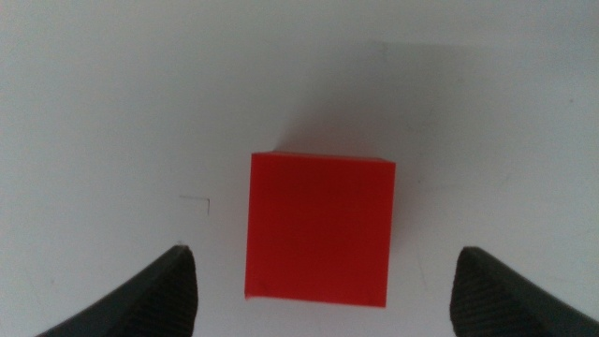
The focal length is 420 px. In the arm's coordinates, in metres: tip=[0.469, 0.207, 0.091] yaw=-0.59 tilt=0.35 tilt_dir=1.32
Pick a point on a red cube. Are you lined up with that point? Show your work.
Red cube: at (321, 196)
Spot straight below the gripper: (328, 258)
Error right in the image ≈ -0.002 m
Error up in the image ≈ 0.021 m
Image right, in the arm's axes = (cos(yaw), sin(yaw)) = (cos(-0.59), sin(-0.59)) = (0.831, -0.556)
Image up, in the arm's axes = (-sin(yaw), cos(yaw)) = (0.556, 0.831)
Move = error right * image right + error up * image up = -0.002 * (0.831, -0.556) + 0.021 * (0.556, 0.831) = (0.010, 0.019) m
New position = tip + move = (0.469, 0.207) + (0.010, 0.019) = (0.479, 0.226) m
Length of the move = sqrt(0.010^2 + 0.019^2) = 0.021 m
Lined up (within 0.02 m)? 0.021 >= 0.02, so no
